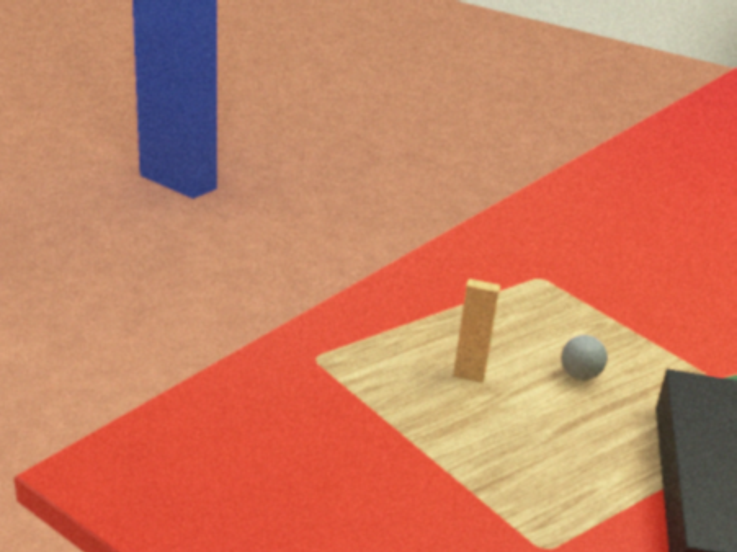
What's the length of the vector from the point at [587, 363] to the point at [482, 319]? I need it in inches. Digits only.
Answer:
4
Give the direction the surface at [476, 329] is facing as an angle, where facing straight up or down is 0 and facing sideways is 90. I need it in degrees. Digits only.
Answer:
90
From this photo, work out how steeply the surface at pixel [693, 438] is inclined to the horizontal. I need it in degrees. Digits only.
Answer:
0
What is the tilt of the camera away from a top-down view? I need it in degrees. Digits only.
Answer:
61
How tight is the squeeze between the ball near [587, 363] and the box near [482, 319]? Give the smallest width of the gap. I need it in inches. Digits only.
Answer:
3
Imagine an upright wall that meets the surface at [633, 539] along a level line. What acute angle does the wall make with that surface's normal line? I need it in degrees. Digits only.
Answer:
0
